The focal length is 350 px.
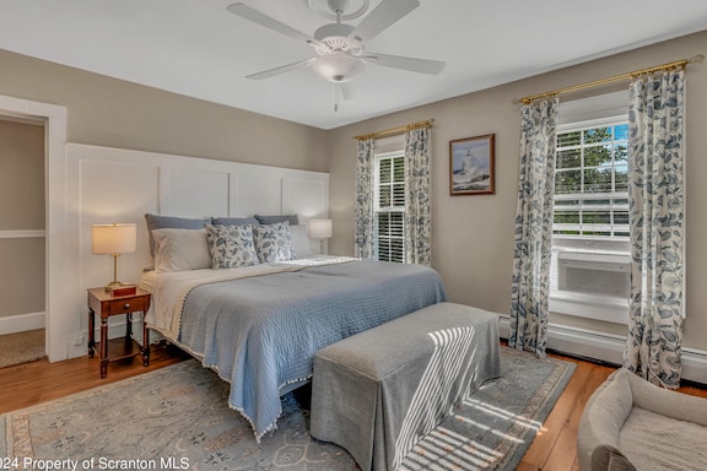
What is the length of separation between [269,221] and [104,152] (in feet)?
5.60

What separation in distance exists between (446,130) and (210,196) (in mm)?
2783

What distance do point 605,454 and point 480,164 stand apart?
115 inches

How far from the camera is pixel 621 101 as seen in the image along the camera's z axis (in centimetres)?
279

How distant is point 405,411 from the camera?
73.6 inches

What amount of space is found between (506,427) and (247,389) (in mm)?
1525

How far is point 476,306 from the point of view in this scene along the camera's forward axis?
3.75 meters

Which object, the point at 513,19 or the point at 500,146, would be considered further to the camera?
the point at 500,146

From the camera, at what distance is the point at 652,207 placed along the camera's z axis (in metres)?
2.57

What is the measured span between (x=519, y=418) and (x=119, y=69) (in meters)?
4.25

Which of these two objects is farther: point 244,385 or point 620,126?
point 620,126

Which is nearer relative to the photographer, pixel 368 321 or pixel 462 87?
pixel 368 321

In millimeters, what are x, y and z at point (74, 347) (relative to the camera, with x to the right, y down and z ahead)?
(-2465, 989, 3265)

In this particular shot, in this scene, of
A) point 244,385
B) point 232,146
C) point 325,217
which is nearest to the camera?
point 244,385

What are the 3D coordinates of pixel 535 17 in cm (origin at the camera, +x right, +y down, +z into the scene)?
(124, -148, 231)

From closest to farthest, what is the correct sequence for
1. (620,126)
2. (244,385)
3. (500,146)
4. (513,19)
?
(244,385), (513,19), (620,126), (500,146)

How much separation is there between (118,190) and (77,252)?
25.2 inches

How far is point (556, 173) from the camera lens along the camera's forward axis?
126 inches

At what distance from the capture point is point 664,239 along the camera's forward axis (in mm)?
2542

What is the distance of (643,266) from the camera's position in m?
2.62

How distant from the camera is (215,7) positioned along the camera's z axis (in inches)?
89.3

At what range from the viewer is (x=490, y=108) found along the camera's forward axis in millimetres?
3580

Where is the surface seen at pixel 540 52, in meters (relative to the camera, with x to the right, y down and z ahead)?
(1.54, -1.51, 2.80)
